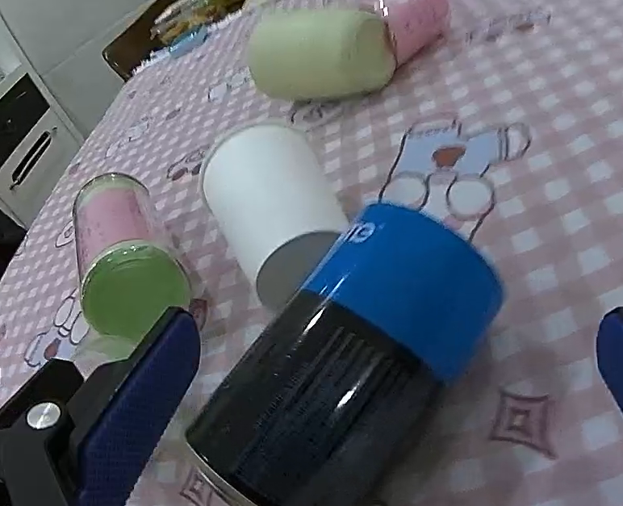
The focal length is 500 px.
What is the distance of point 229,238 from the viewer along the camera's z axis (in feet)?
0.815

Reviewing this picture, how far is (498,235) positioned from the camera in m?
0.219

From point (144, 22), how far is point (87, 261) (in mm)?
944

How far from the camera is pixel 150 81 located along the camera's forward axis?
761 mm

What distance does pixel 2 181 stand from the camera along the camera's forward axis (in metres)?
1.250

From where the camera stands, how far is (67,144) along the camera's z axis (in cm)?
154.6

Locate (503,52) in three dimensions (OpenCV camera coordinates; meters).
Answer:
(0.136, -0.142, 0.317)

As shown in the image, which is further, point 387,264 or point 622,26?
point 622,26

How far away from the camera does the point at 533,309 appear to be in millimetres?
185

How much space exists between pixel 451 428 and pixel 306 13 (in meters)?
0.310

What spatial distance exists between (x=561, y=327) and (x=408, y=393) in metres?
0.073

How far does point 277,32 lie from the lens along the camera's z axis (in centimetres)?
35.7

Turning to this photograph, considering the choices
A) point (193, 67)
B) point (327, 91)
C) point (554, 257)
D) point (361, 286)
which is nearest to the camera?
point (361, 286)

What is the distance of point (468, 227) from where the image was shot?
232 millimetres

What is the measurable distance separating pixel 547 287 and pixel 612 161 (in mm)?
80

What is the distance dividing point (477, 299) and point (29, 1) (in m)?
1.671

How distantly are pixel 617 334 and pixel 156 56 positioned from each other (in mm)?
932

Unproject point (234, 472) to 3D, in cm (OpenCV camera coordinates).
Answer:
(-2.3, 6.2, 13.0)

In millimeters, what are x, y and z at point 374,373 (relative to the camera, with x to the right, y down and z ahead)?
(17, 35, 142)

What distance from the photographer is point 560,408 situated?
154 mm

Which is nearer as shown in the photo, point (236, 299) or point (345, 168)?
point (236, 299)

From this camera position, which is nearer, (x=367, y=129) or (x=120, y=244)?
(x=120, y=244)

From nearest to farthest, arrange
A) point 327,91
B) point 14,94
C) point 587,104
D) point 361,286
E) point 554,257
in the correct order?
point 361,286
point 554,257
point 587,104
point 327,91
point 14,94
